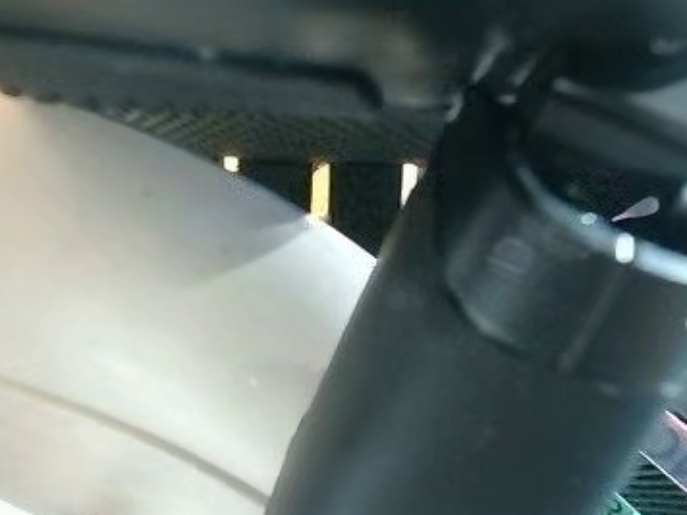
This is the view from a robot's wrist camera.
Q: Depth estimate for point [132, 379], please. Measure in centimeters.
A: I'd estimate 8.0 cm.
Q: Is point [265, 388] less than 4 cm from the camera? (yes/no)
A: No.
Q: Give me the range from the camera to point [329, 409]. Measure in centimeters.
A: 6.3 cm from the camera.
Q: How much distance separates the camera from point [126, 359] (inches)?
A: Maybe 3.2 in.
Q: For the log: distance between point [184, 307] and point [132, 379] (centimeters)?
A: approx 1.2 cm
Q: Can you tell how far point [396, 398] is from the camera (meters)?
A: About 0.056 m.
